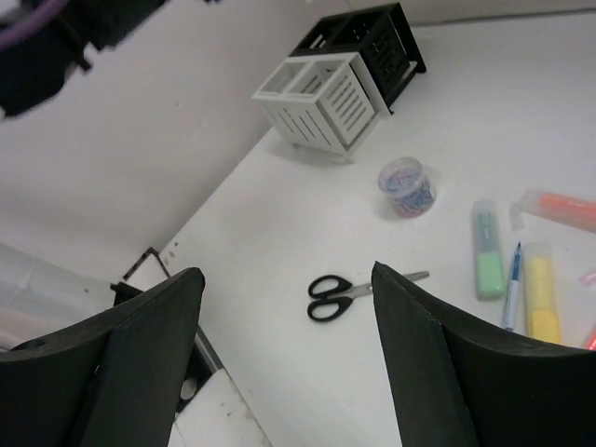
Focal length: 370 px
Seen from the camera, would moving leftward make the gripper's sideways miss of the scissors worse?
A. yes
B. no
A
Which of the gripper's sides, left or right, faces the scissors from the wrist camera's view?
A. right
B. left
A
